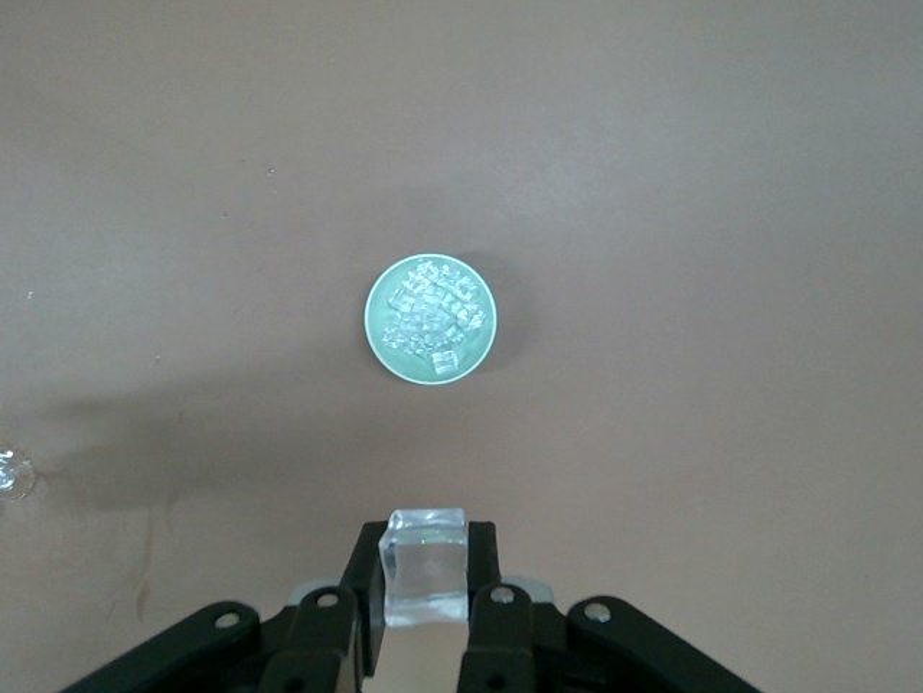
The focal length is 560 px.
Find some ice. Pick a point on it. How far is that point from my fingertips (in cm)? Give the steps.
Where the fingertips would meet: at (428, 552), depth ≈ 16.4 cm
Ice: at (424, 568), depth ≈ 14.3 cm
Ahead = object depth - fingertip depth = 14.3 - 16.4 = -2.1 cm
Right of the fingertips ≈ 0.1 cm
Down from the fingertips ≈ -0.4 cm
Total distance = √(ahead² + right² + down²) = √((-2.1)² + 0.1² + (-0.4)²) = 2.1 cm
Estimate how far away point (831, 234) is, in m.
0.587
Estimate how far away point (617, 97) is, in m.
0.570
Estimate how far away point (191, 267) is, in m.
0.614
